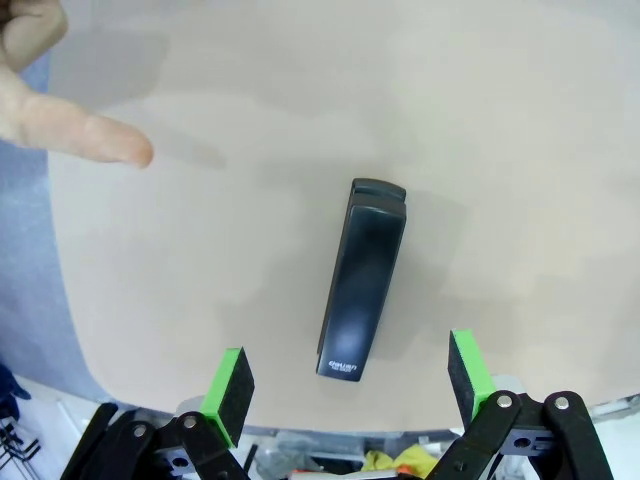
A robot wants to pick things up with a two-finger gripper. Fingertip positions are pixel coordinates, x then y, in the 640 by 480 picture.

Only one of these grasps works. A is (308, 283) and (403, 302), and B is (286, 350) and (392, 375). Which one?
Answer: A

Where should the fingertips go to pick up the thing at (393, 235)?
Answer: [[316, 278], [398, 295]]

